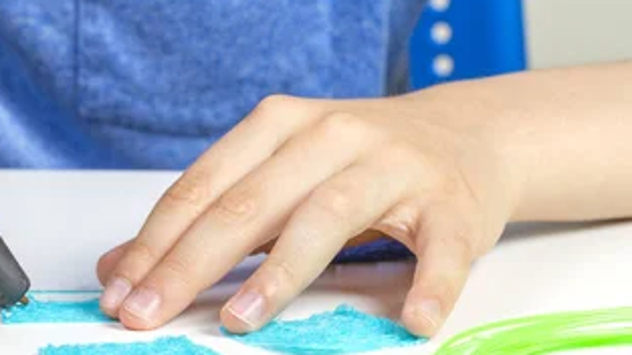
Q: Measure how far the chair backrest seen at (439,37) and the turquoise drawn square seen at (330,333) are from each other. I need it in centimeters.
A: Approx. 42.6 cm.
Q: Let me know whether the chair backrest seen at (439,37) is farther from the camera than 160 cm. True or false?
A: False.
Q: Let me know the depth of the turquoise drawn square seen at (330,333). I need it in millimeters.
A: Approx. 576 mm.
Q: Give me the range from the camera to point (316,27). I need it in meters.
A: Approx. 0.893 m.
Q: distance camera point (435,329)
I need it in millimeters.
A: Approx. 577 mm.
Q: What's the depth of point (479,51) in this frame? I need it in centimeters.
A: Approx. 96.9 cm.
